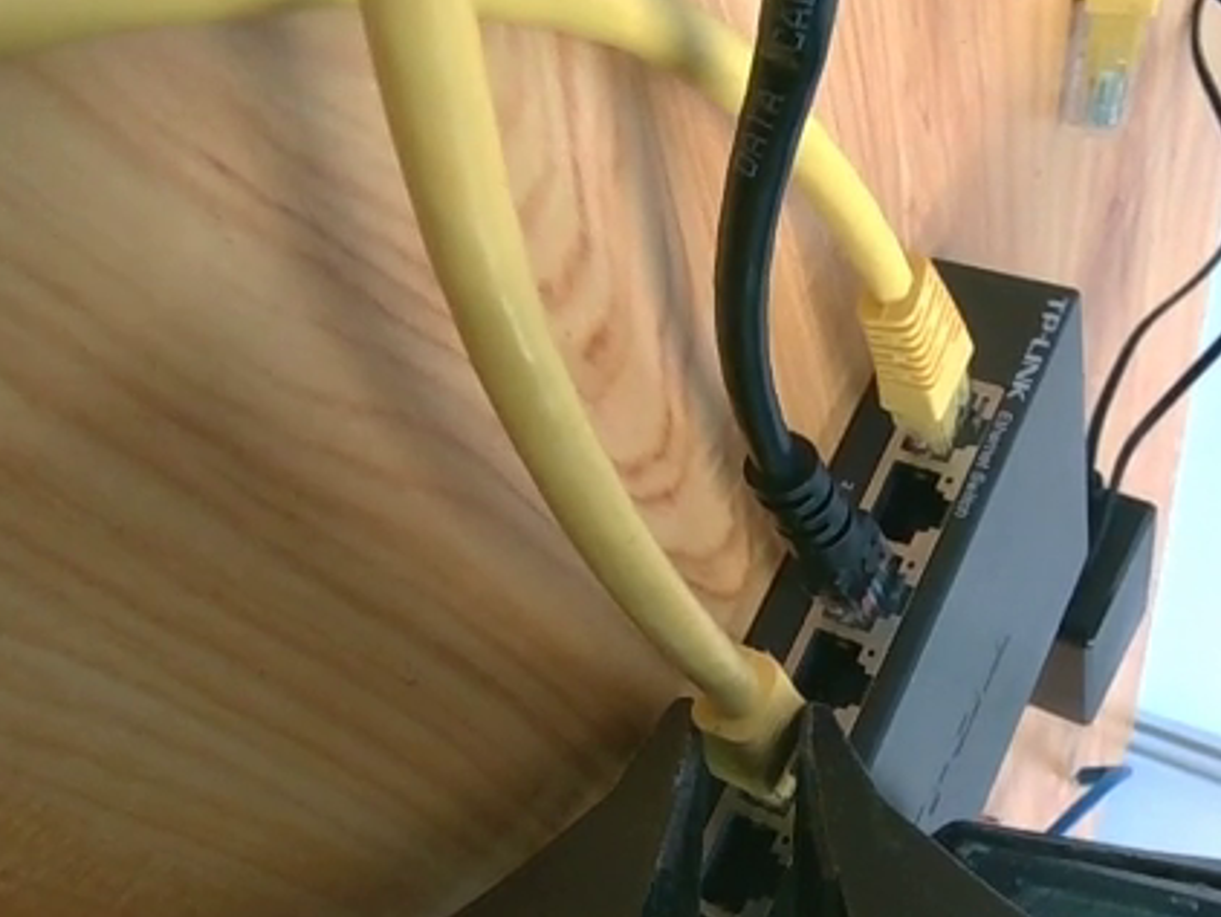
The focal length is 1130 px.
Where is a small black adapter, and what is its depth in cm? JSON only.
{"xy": [1103, 597], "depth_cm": 29.0}
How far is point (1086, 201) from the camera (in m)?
0.261
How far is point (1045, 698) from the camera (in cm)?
33.3
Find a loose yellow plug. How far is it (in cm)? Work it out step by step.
Location: (1118, 4)
Endpoints: (1076, 0), (1156, 12)
Size in the image = √((1156 - 1076)² + (12 - 0)²) = 81 px
True size ≈ 1.5 cm
Depth = focal length · true size / size in the image = 1130 · 1.5 / 81 = 20.9 cm
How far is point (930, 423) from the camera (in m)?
0.163
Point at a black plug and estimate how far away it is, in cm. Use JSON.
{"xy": [828, 519], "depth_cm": 14.5}
